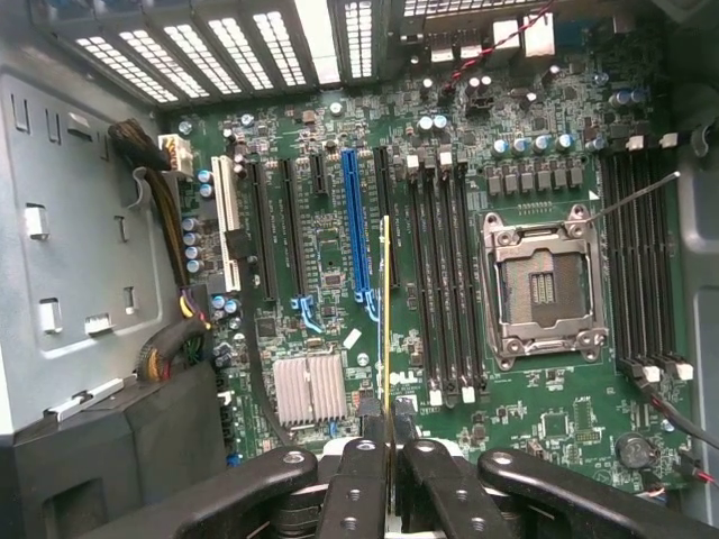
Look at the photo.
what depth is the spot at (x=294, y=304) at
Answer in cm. 28.6
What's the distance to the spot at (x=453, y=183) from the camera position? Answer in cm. 28.4
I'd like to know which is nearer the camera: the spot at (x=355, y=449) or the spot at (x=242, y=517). spot at (x=242, y=517)
